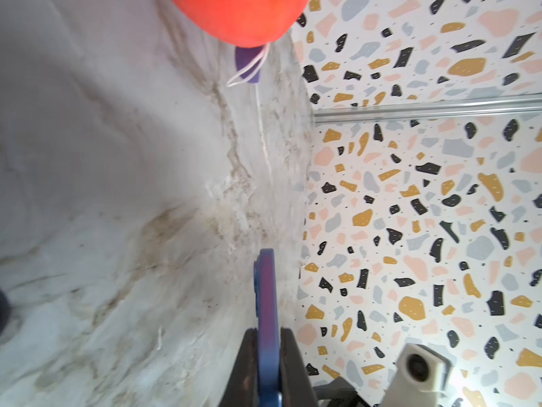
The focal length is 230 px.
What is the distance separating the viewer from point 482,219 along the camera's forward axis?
1.877ft

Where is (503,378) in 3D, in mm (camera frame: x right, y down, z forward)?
(558, 391, 528)

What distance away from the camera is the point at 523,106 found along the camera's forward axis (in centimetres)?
54.8

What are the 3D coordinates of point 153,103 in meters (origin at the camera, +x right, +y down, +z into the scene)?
(-0.075, -0.059, 0.148)

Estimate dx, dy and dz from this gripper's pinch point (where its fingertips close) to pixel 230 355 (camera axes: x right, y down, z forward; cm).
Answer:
(-4.8, 11.6, 17.5)

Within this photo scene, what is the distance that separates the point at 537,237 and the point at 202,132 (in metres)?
0.783

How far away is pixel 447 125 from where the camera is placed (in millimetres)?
609

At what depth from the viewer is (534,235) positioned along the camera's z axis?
541mm

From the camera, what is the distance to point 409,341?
58.9 cm

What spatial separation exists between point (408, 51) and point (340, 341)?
670 mm

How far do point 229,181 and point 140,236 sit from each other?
112mm

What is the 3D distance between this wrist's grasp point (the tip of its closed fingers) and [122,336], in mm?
101

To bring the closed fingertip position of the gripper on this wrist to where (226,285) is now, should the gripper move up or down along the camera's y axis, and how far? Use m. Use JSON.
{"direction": "down", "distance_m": 0.029}

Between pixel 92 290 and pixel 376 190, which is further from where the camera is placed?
pixel 376 190

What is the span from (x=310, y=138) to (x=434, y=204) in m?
0.366

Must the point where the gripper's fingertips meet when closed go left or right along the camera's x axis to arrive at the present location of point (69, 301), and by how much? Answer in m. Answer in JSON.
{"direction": "left", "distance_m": 0.097}

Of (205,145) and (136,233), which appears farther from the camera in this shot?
(205,145)

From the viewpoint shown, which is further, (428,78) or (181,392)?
(428,78)

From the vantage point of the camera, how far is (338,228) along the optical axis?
663 mm

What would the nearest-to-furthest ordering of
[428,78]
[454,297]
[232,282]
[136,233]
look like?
[136,233]
[232,282]
[428,78]
[454,297]

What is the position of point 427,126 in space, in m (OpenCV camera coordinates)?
(0.420, -0.192, 0.623)

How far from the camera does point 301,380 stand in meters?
0.065

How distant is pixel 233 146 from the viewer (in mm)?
244

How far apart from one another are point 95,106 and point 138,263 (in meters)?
0.084

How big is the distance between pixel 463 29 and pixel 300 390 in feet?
1.895

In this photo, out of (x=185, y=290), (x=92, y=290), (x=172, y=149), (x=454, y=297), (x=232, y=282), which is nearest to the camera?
(x=92, y=290)

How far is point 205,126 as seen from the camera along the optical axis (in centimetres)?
19.8
